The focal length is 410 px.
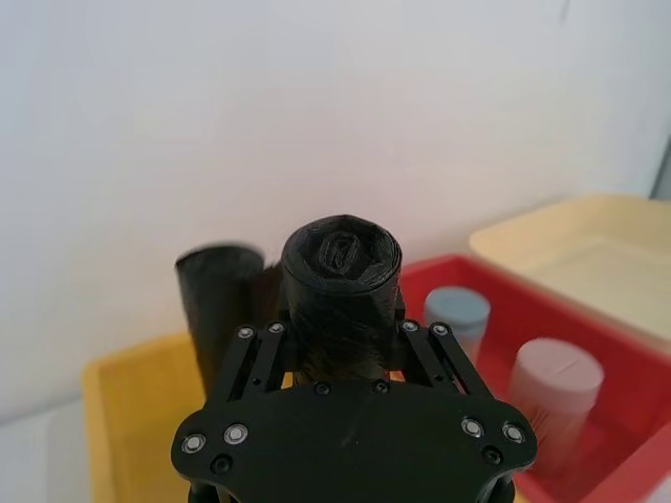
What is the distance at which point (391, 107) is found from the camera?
0.395m

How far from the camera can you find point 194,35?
283 millimetres

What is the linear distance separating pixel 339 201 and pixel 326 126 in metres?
0.074

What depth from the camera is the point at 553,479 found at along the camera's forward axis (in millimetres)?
276

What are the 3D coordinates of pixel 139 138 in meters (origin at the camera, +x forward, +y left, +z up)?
(0.294, 0.139, 0.082)

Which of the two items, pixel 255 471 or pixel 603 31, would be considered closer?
pixel 255 471

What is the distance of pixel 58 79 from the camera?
0.256 metres

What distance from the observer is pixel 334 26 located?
1.086ft

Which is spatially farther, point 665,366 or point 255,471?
point 665,366

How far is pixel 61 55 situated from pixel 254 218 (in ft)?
0.579

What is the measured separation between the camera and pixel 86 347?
13.22 inches

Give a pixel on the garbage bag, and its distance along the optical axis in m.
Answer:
[342, 288], 0.134 m

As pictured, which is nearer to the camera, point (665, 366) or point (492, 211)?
point (665, 366)

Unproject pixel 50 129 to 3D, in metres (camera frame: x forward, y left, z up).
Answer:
(0.265, 0.184, 0.080)

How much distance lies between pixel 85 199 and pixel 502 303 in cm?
38.0

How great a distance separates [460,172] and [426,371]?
0.397 m

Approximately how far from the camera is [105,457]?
0.226m

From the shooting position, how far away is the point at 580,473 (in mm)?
281
